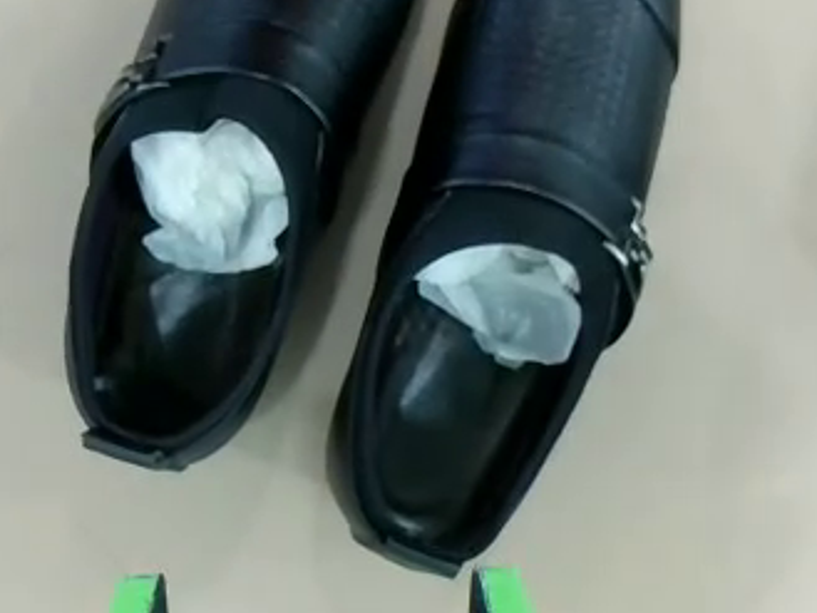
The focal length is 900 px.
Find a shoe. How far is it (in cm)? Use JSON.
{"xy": [271, 35], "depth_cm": 25.2}
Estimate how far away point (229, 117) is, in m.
0.243
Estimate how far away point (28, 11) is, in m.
0.329
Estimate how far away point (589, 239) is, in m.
0.249
